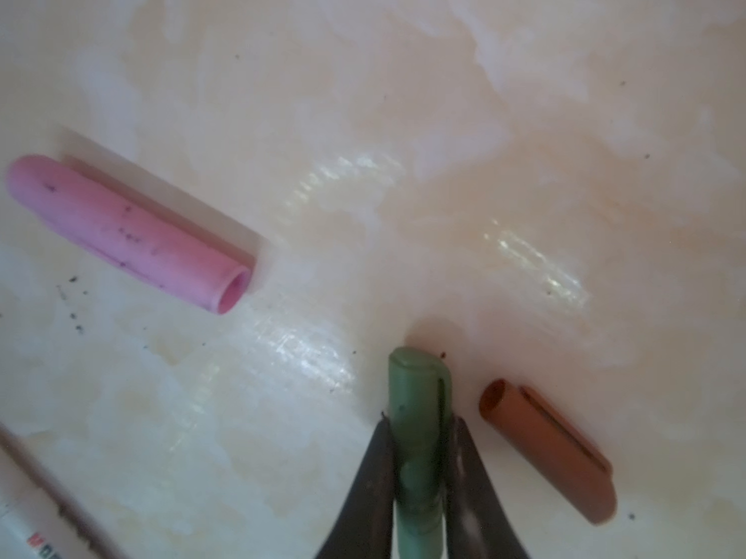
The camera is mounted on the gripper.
How broad is the brown cap (meters)? Return JSON.
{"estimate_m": 0.014}
